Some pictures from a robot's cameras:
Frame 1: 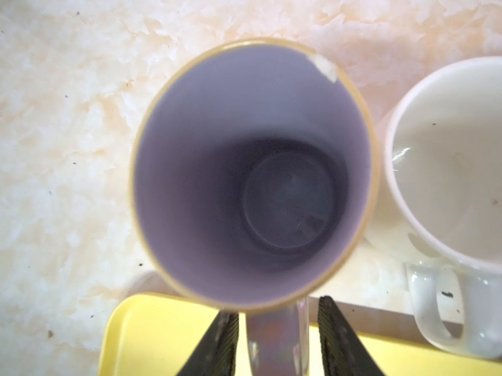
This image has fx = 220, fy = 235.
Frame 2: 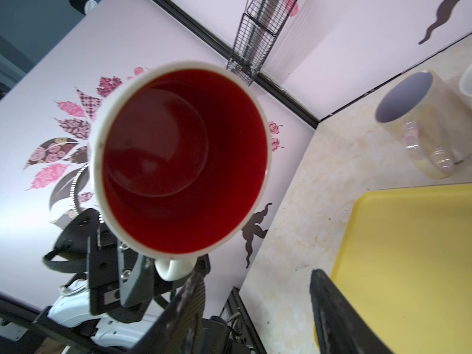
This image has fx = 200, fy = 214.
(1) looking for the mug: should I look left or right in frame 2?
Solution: right
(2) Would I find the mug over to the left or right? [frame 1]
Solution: right
